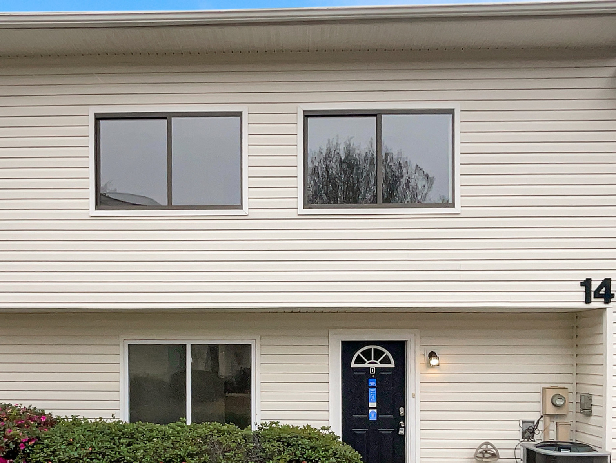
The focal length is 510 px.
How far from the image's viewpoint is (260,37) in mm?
6196

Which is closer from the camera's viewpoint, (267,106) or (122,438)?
(122,438)

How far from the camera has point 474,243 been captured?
6.21 m

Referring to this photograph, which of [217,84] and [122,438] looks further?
[217,84]

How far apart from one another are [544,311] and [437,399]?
68.5 inches

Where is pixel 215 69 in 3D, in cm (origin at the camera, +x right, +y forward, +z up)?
(-114, 643, 191)

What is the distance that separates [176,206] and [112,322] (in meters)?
1.80

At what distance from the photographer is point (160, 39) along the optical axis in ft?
20.2

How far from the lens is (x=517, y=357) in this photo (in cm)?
667

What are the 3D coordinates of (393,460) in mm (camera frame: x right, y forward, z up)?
(1124, 6419, -3038)

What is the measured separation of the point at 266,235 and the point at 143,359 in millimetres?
2372

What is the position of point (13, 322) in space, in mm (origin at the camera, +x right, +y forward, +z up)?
(-3888, 6355, -1196)

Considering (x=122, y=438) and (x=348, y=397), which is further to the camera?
(x=348, y=397)

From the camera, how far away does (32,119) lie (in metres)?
6.24

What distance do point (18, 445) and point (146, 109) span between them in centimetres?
412

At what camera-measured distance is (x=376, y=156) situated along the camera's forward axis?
6.41 meters

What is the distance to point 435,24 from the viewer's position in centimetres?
606

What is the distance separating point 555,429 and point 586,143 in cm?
357

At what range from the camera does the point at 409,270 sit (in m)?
6.10

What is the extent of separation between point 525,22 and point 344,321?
3924mm

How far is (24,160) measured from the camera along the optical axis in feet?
20.2
